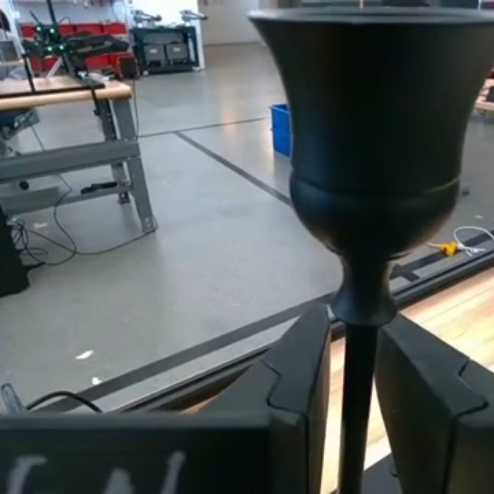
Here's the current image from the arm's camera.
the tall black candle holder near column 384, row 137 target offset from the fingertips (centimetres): right: 0, up: 5 and back: 3
